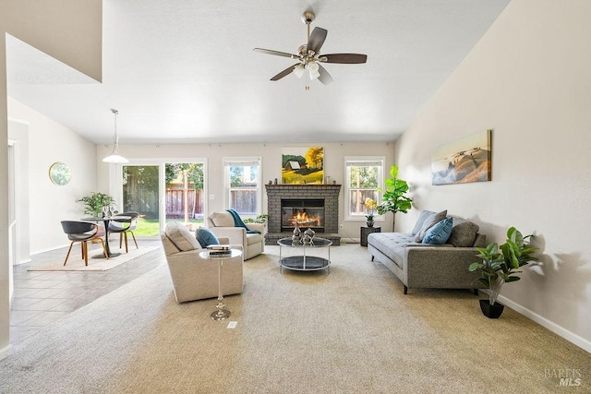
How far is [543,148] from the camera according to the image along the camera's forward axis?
271 centimetres

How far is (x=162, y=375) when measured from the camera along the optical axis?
75.9 inches

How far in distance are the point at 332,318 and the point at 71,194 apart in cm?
688

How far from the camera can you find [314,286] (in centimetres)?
376

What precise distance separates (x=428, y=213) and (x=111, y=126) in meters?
6.81

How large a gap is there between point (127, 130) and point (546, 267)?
7638 mm

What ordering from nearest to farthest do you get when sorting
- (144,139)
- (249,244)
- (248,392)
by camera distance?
(248,392) < (249,244) < (144,139)

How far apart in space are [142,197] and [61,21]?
5625mm

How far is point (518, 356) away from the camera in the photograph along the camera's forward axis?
2.16 meters

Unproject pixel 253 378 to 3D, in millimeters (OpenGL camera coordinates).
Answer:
(-276, -1194, -1890)

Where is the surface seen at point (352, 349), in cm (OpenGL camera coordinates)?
(44, -119, -225)

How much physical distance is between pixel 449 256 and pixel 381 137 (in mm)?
4212

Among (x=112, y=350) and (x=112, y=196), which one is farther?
(x=112, y=196)

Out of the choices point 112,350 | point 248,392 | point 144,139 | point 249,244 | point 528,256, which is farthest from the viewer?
point 144,139

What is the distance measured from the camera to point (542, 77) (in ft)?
8.89

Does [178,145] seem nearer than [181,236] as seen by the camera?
No

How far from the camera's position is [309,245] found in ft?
14.3

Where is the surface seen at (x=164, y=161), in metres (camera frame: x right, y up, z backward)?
(-3.41, 0.94, -7.51)

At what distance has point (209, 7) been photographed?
128 inches

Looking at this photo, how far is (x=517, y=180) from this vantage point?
10.0ft

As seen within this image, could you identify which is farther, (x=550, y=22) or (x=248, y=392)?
(x=550, y=22)

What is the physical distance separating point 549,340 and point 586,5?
107 inches

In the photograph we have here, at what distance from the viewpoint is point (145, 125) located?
629cm
